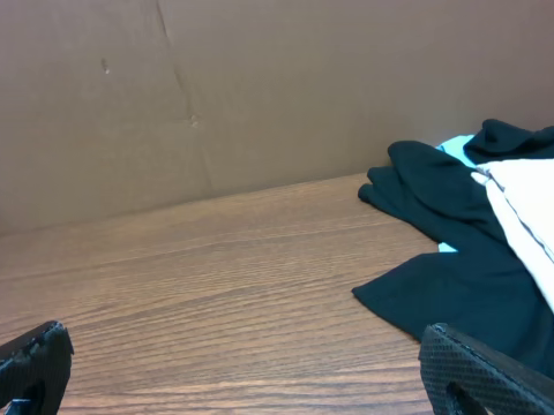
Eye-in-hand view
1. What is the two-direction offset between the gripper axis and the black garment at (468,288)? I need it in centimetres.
19.2 cm to the right, 12.8 cm down.
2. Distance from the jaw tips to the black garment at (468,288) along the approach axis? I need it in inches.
7.6 in.
